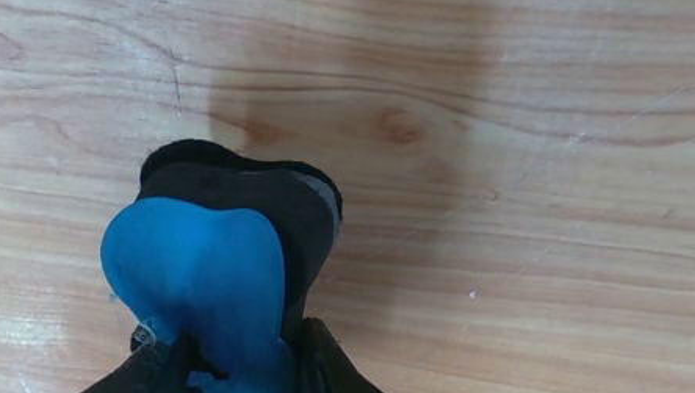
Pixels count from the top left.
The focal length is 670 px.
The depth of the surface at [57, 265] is 16.5 cm.
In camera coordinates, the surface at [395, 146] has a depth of 14.1 cm.
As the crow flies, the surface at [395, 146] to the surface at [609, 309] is 6.4 cm.
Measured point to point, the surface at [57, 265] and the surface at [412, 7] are 10.7 cm apart.
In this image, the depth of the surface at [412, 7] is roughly 12.7 cm.
